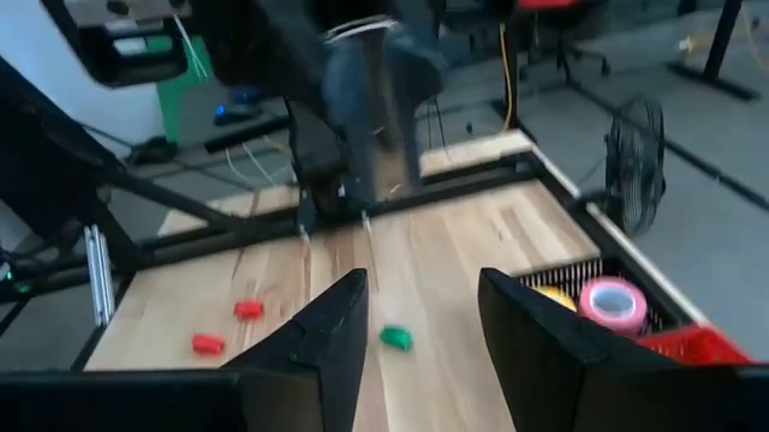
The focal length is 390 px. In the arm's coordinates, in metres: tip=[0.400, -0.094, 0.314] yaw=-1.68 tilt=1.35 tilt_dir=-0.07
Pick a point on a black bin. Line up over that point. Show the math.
Black bin: at (565, 279)
Going straight down, the gripper lands: below the picture
Gap right in the picture ≈ 0.147 m
Gap up in the picture ≈ 0.259 m
Picture right, in the arm's axes = (cos(yaw), sin(yaw)) = (cos(-1.68), sin(-1.68)) = (-0.109, -0.994)
Picture up, in the arm's axes = (-sin(yaw), cos(yaw)) = (0.994, -0.109)
Move = gap right × picture right + gap up × picture up = 0.147 × (-0.109, -0.994) + 0.259 × (0.994, -0.109) = (0.241, -0.174) m
New position = tip + move = (0.400, -0.094) + (0.241, -0.174) = (0.641, -0.268) m
Length of the move = √(0.241² + (-0.174)²) = 0.297 m
Lined up before moving (within 0.02 m)? 0.297 ≥ 0.02, so no
